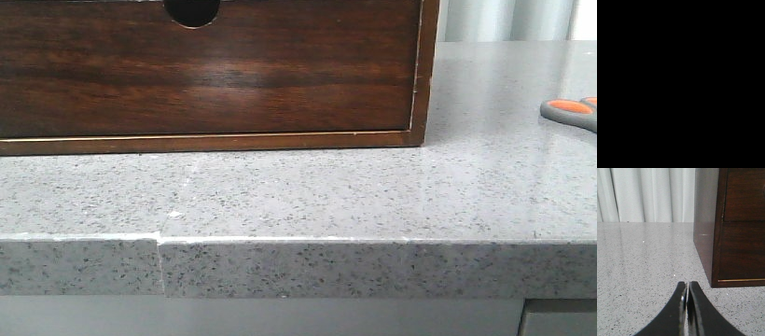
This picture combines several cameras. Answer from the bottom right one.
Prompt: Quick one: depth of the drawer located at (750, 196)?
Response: around 24 centimetres

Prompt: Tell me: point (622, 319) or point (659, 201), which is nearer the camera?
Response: point (622, 319)

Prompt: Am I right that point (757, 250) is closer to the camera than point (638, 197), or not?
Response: yep

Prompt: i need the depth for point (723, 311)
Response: around 25 centimetres

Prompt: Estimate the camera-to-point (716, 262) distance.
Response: around 28 centimetres

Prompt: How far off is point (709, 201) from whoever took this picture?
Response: around 28 centimetres

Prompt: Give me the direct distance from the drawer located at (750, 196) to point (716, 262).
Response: around 11 centimetres

